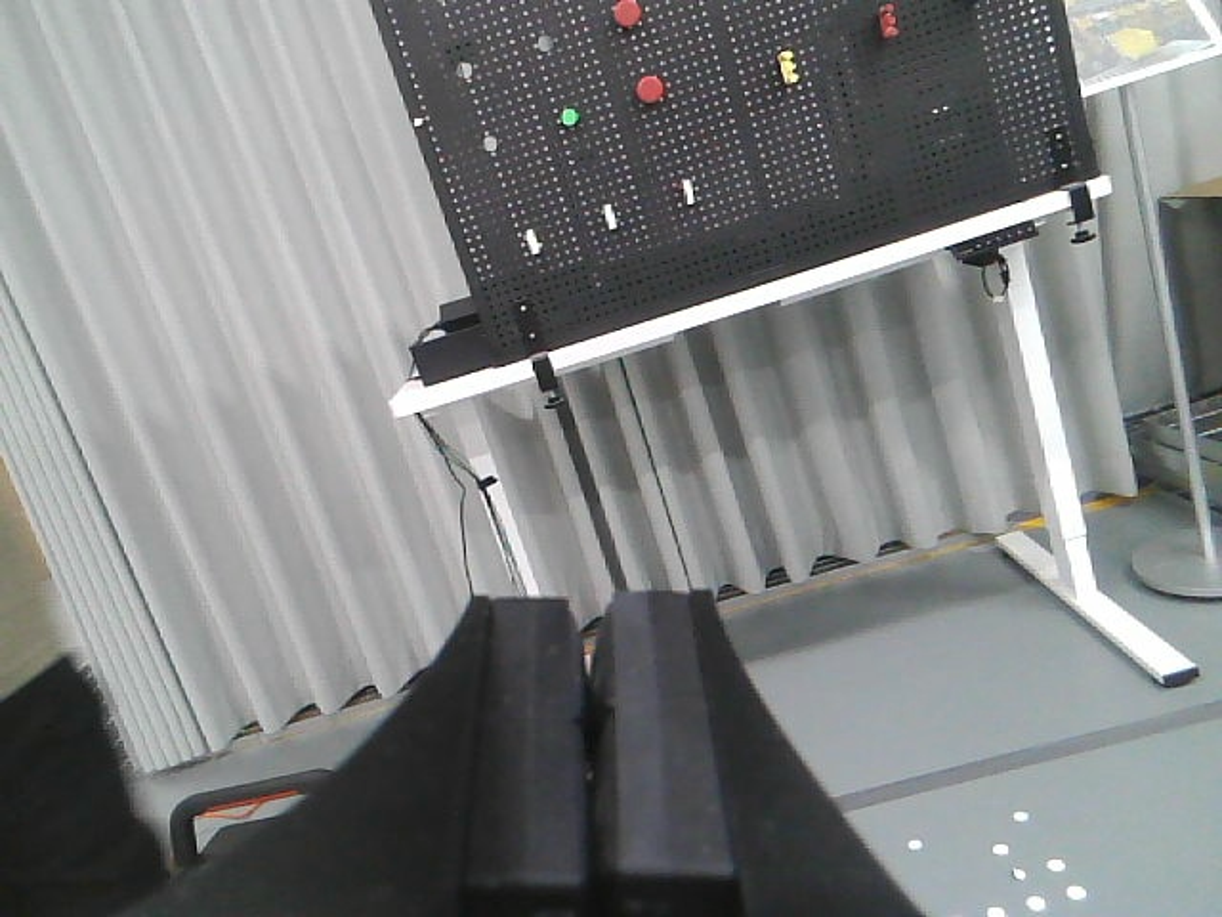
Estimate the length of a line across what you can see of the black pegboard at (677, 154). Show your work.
Physical size ≈ 97.9 cm
Edges: (434, 187), (1081, 101)
Apparent size = √((1081 - 434)² + (187 - 101)²) = 653 px
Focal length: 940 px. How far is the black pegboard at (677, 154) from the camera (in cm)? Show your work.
Depth = focal length · physical size / apparent size = 940 · 97.9 / 653 = 140.9 cm
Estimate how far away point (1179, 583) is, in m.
1.78
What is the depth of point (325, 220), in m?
2.13
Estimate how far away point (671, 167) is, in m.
1.43
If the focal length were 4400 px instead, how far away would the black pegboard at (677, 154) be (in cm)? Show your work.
Depth = focal length · physical size / apparent size = 4400 · 97.9 / 653 = 659.7 cm
